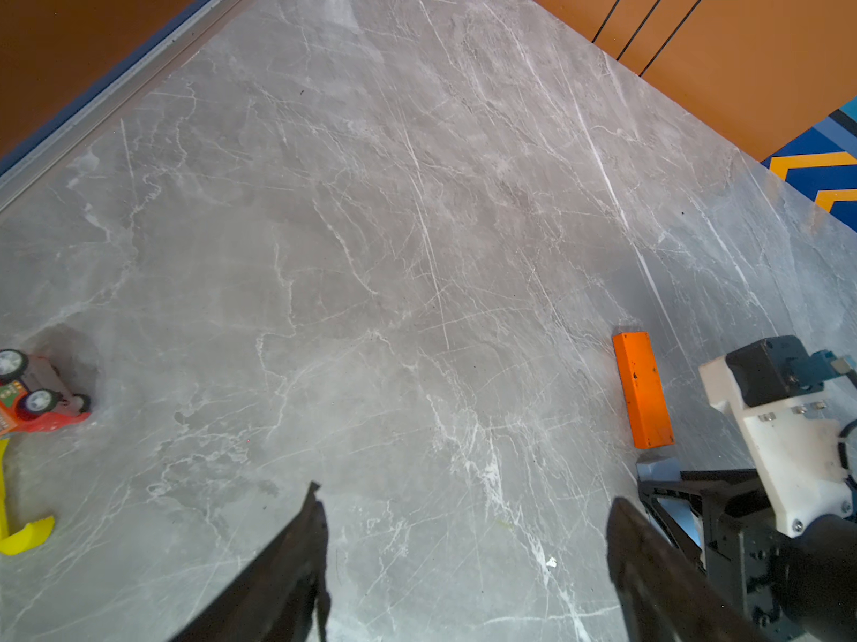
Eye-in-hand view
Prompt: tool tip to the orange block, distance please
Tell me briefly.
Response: 25.3 cm.

